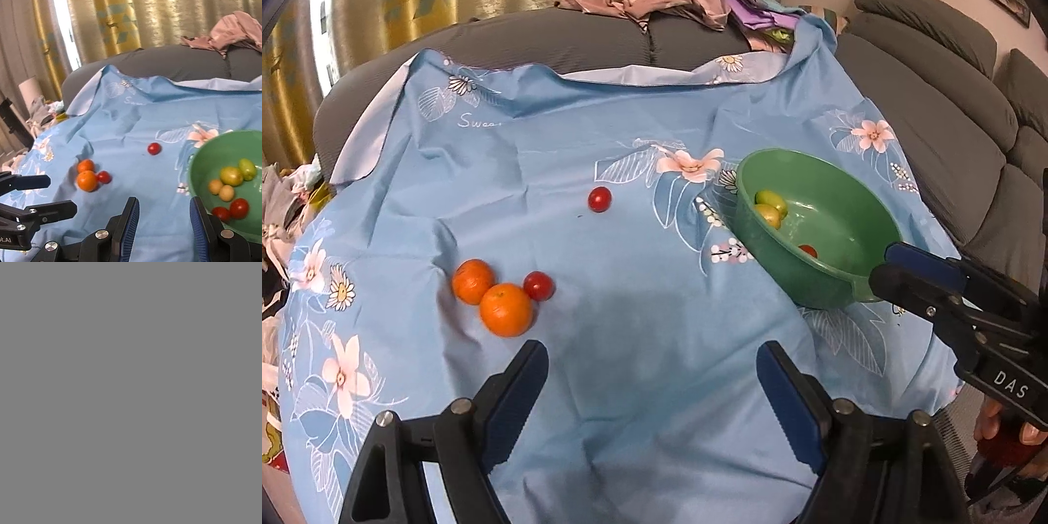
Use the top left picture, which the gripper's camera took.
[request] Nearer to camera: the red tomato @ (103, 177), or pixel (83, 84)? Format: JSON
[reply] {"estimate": "red tomato @ (103, 177)"}
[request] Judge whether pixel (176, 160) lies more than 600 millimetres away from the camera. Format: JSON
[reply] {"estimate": false}
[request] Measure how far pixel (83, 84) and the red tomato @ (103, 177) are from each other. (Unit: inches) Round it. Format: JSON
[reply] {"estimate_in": 20}
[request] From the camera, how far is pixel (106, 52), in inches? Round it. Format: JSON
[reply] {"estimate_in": 42}
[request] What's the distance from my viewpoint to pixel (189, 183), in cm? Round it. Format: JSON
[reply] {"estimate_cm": 19}
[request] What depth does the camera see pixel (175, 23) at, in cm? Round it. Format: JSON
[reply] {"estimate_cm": 87}
